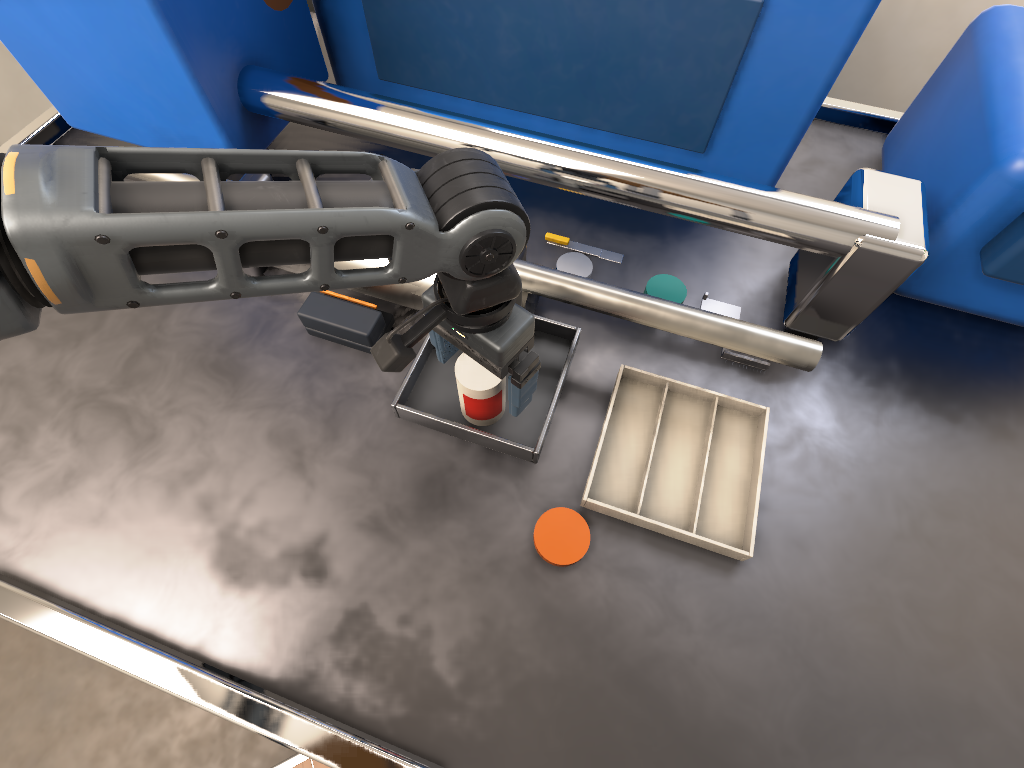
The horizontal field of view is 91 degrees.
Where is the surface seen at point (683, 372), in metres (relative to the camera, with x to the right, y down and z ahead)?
(0.220, -0.015, 0.652)

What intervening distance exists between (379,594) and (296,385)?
0.277m

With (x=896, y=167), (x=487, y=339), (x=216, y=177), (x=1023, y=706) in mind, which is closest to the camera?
(x=216, y=177)

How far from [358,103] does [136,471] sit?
0.507 meters

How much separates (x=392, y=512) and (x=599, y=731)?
11.51 inches

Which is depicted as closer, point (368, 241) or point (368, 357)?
point (368, 241)

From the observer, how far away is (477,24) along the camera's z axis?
69.9cm

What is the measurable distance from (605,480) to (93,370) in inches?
25.56

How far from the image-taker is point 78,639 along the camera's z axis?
47.0cm

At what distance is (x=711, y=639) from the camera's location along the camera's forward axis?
0.505m

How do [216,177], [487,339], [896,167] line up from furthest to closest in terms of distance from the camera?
[896,167]
[487,339]
[216,177]

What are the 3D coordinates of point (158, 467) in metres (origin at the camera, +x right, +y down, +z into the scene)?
(-0.404, 0.096, 0.581)

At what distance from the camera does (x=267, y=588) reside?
0.522 metres

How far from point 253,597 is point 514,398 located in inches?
13.18

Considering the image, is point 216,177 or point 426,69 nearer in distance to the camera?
point 216,177

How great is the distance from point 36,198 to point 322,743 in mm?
446

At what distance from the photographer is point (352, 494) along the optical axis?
57.0 centimetres

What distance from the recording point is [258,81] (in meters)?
0.645

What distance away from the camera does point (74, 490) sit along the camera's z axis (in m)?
0.567

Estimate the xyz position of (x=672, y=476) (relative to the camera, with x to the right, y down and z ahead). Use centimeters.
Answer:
(18.3, 10.6, 58.0)

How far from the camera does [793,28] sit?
59.2cm

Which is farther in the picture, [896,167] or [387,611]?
[896,167]

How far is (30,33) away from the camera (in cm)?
61.5
